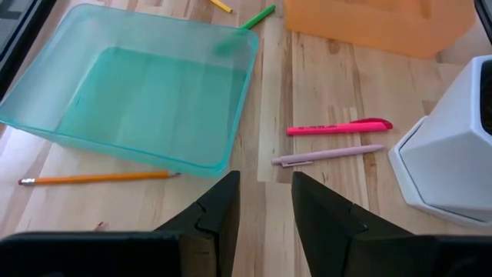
Moving straight along its axis, the tool tip reaches the level of the orange pencil at pixel (101, 178) after 168 millimeters.
Relative to the gripper, the orange pencil at pixel (101, 178) is on the left.
